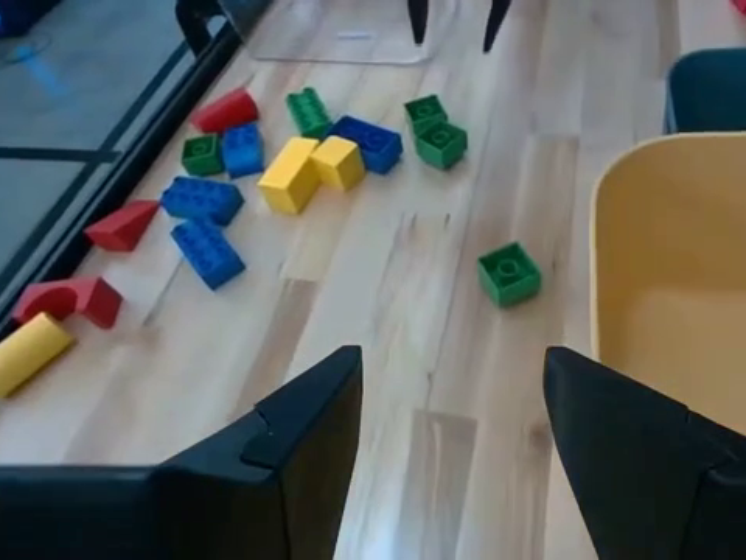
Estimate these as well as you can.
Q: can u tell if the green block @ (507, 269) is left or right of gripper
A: right
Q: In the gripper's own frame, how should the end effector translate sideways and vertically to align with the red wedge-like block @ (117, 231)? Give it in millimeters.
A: left 254 mm, down 44 mm
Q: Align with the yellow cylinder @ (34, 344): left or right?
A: left
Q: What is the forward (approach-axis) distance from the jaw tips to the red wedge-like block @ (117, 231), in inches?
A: 12.1 in
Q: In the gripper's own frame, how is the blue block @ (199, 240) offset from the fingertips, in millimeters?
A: left 176 mm, down 46 mm, forward 285 mm
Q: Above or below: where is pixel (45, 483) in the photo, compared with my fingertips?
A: below
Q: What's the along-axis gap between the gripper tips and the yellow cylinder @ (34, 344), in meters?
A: 0.222 m
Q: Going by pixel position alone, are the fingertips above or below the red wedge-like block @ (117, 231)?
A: below
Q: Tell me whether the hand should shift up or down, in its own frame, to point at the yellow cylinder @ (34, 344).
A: down
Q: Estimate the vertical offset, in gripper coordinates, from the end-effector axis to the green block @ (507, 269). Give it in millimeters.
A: down 51 mm
